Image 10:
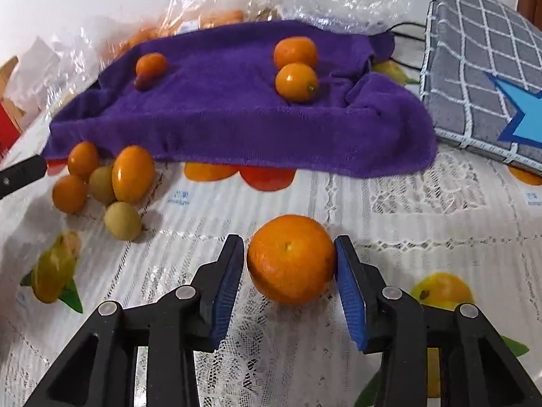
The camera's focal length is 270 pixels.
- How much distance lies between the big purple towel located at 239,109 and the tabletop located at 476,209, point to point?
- 16.1 cm
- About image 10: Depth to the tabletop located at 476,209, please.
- 13.2 cm
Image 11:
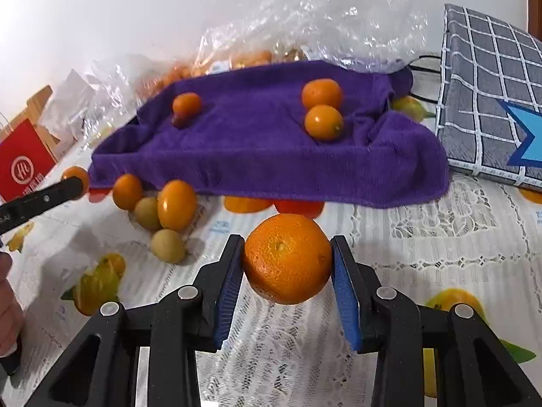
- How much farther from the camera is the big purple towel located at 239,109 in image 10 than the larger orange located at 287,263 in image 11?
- 6.4 cm
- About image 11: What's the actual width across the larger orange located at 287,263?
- 3.5 cm
